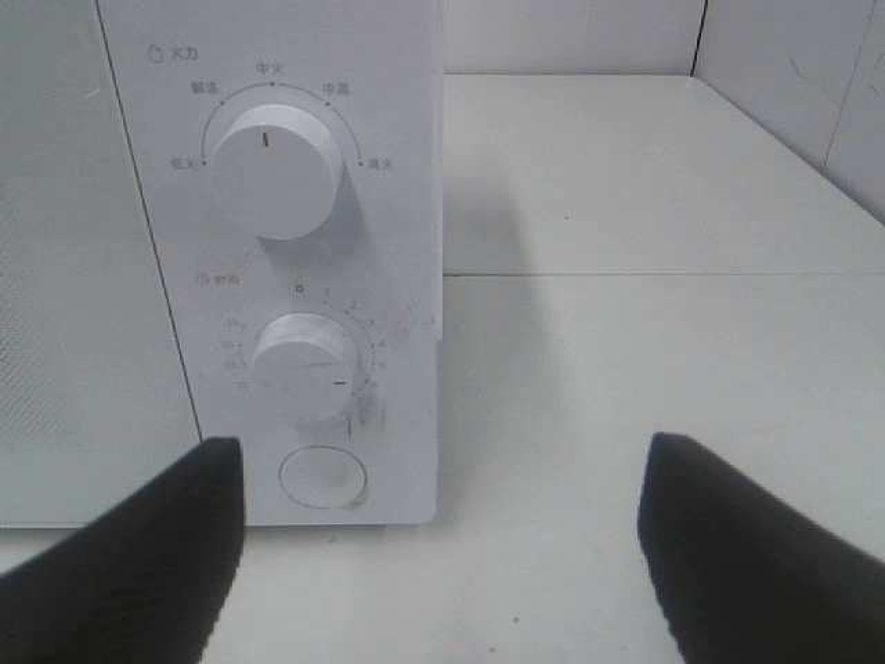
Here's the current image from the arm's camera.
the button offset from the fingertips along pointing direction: 14 centimeters
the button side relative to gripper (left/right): left
